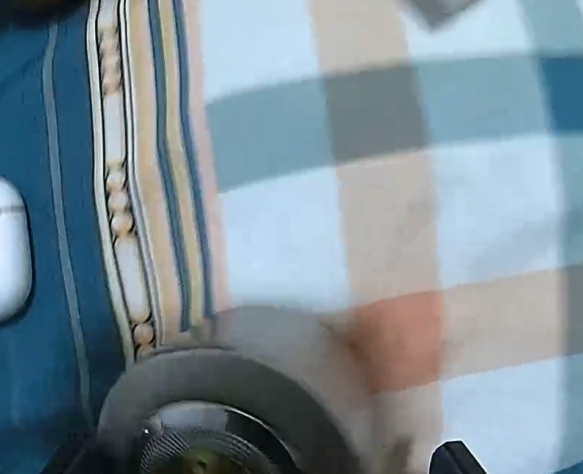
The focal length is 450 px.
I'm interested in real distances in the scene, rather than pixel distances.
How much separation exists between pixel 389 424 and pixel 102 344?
0.301 feet

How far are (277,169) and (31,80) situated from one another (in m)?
0.096

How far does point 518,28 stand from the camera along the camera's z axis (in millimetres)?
113

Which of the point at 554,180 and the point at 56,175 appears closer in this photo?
the point at 554,180

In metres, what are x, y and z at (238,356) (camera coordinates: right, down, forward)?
(-0.010, 0.023, 0.087)

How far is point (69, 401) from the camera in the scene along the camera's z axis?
0.434ft

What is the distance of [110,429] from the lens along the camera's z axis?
3.67 inches

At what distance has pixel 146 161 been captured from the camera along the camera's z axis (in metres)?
0.128

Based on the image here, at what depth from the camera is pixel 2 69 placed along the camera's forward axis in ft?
0.446

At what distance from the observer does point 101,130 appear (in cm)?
13.0

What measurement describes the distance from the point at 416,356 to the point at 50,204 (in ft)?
0.402

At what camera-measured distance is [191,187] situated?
125mm

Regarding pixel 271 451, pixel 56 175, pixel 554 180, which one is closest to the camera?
pixel 271 451

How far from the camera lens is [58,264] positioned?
133 millimetres

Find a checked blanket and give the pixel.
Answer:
(521, 189)

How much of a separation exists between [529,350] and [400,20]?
0.100 m

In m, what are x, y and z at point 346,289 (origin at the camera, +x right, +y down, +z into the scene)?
(0.015, 0.014, 0.119)

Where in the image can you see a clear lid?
(230, 469)

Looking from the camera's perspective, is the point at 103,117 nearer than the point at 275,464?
No
